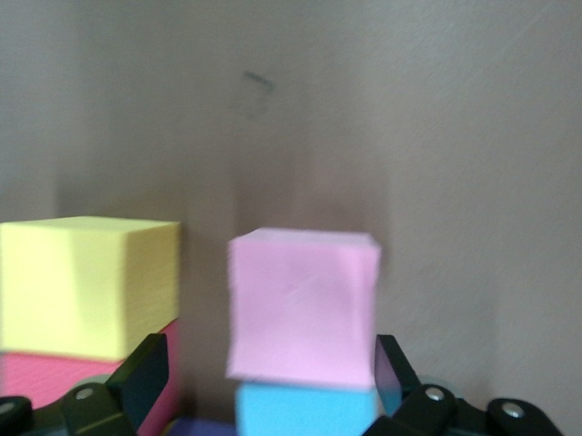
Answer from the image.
- Please find the distance between the yellow block at (89,282) and the gripper's fingertips. Measure in cm.
- 8.9 centimeters.
- side-to-side offset of the pink block at (304,283) from fingertips
Measure in cm.
- 1.5 centimeters right.
- Homework: in the wrist camera image, how far above or below the gripper axis is the pink block at (304,283)? Measure in cm.
- 3.7 centimeters up.
